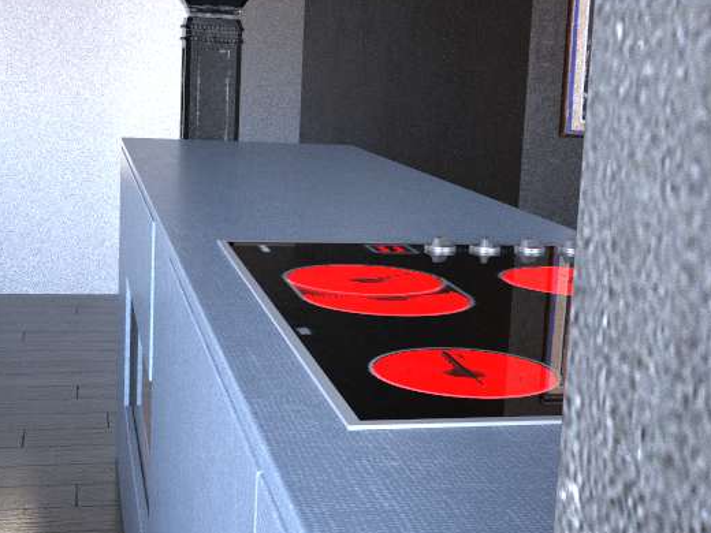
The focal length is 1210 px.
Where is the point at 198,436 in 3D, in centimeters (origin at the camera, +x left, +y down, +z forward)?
(14, 16, 112)

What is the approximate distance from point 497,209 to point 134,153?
1.00 meters

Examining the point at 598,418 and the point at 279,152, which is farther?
the point at 279,152

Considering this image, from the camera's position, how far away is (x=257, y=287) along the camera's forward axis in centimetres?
122

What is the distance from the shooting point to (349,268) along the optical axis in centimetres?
136

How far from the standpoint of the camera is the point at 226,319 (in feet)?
3.57

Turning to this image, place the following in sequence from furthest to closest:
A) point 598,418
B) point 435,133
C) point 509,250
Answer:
point 435,133 → point 509,250 → point 598,418

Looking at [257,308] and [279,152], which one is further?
[279,152]

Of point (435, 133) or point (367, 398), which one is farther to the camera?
point (435, 133)

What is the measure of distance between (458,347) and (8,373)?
3.23 metres

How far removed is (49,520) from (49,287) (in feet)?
8.49

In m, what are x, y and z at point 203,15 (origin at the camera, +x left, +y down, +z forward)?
(0.41, -0.68, 3.31)

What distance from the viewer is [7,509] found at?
2852 mm

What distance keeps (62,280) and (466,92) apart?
7.89ft

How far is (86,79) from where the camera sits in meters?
5.14

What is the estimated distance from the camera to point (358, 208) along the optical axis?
1921 millimetres

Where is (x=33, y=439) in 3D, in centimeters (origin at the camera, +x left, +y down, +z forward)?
(88, 47, 335)

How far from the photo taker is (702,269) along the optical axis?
0.66 ft

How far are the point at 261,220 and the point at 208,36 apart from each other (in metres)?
1.70

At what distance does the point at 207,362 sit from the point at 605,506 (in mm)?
842

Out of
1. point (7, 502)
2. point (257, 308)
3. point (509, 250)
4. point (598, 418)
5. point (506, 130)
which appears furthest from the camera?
point (506, 130)

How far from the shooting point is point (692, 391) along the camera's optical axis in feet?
0.67

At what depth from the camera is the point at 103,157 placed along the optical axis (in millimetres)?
5211
